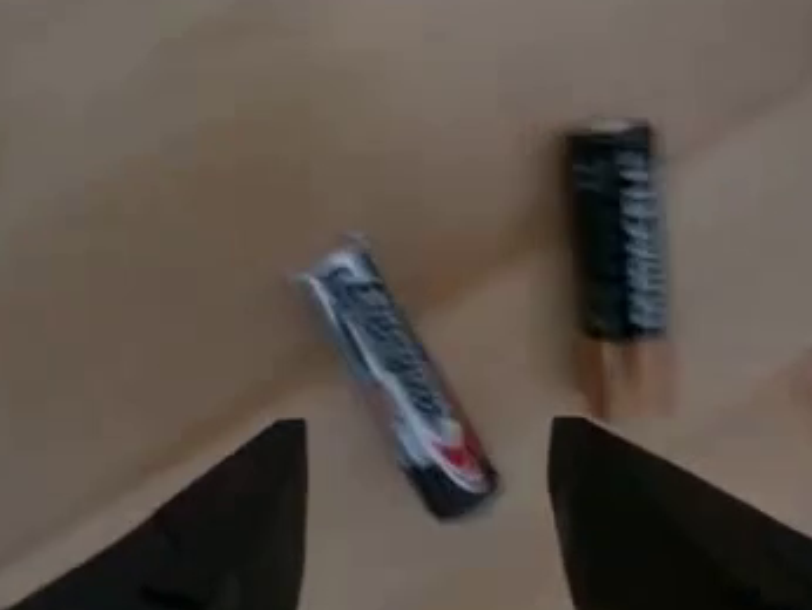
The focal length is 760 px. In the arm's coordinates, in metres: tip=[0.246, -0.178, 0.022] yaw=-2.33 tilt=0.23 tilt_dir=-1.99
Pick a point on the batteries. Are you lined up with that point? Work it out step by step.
Batteries: pixel (402, 381)
Where the gripper would land: (394, 413)
Error right in the image ≈ 0.002 m
Error up in the image ≈ 0.006 m
Image right, in the arm's axes = (cos(yaw), sin(yaw)) = (cos(-2.33), sin(-2.33)) = (-0.688, -0.725)
Image up, in the arm's axes = (-sin(yaw), cos(yaw)) = (0.725, -0.688)
Move = error right × image right + error up × image up = 0.002 × (-0.688, -0.725) + 0.006 × (0.725, -0.688) = (0.003, -0.006) m
Target = tip + move = (0.246, -0.178) + (0.003, -0.006) = (0.249, -0.184) m
Length of the move = √(0.003² + (-0.006)²) = 0.007 m
Lined up (within 0.02 m)? 0.007 < 0.02, so yes
